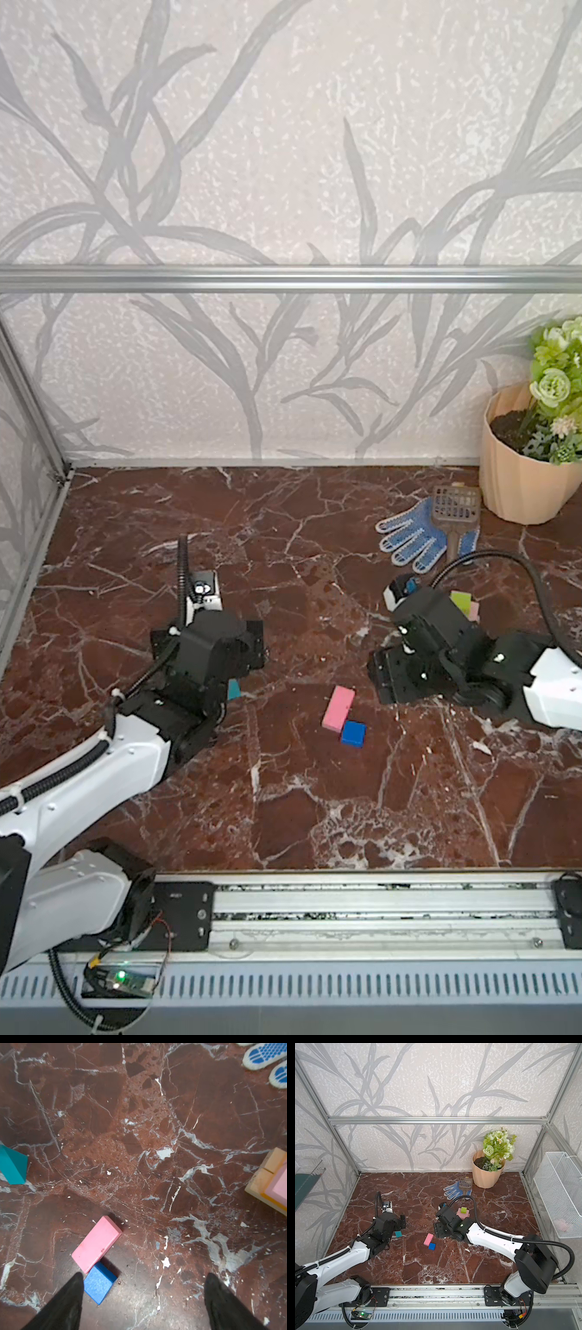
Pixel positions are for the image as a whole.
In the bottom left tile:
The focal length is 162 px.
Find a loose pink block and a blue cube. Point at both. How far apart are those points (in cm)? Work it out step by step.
Loose pink block: at (96, 1244), depth ≈ 19.3 cm
Blue cube: at (99, 1282), depth ≈ 18.4 cm
Offset across the image ≈ 3.9 cm
Depth offset = 19.3 - 18.4 = 0.9 cm
Distance = sqrt(offset across the image^2 + depth offset^2) = sqrt(3.9^2 + 0.9^2) = 4.0 cm
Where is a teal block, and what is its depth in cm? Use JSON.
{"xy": [7, 1164], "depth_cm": 22.7}
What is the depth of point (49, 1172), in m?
0.239
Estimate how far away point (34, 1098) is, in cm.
26.6
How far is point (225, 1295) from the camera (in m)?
0.074
